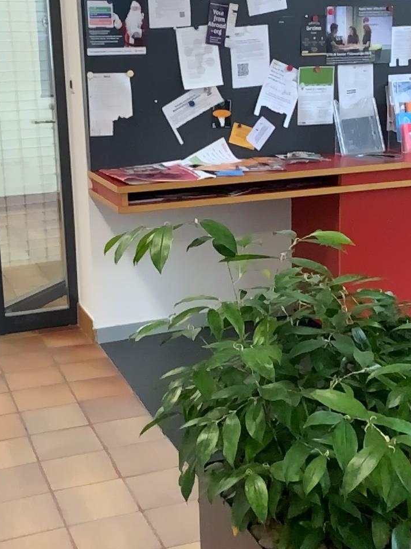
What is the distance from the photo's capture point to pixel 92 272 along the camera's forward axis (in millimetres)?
4629

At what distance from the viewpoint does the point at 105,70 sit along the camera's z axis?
4.38 metres

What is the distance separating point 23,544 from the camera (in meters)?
2.86

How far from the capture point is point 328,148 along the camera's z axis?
477 cm

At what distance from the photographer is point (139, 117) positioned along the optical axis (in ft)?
14.7

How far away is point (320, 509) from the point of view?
5.61ft

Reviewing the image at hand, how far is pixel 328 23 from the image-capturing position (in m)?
4.69

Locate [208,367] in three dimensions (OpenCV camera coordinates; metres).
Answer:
(0.01, 0.19, 1.90)

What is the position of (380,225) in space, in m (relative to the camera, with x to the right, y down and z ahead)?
(0.88, -0.25, 4.57)

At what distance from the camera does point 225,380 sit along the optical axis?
6.21 feet

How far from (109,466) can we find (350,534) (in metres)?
1.73

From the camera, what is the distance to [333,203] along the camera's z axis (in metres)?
4.54

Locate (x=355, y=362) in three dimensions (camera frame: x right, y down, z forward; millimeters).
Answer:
(311, 184, 1917)
